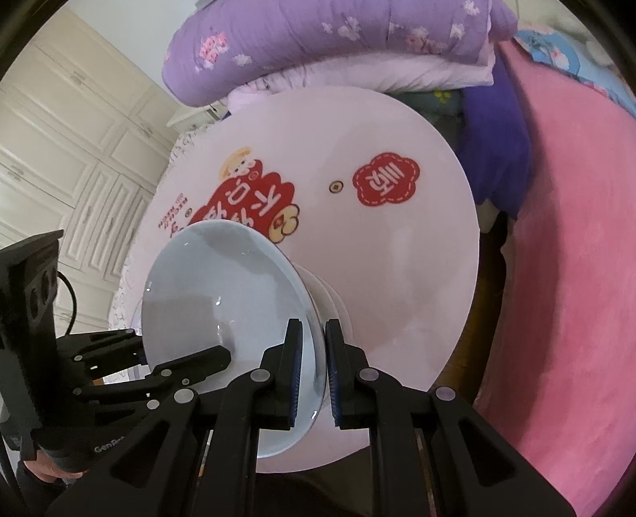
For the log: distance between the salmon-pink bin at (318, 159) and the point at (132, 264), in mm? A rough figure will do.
No salmon-pink bin in view, so I can't say.

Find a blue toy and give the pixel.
This image doesn't seem to have a blue toy in it.

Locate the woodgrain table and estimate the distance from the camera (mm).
I can't tell, because I don't see any woodgrain table.

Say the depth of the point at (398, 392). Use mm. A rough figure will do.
The point at (398, 392) sits about 67 millimetres away.

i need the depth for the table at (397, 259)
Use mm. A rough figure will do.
217 millimetres or so.

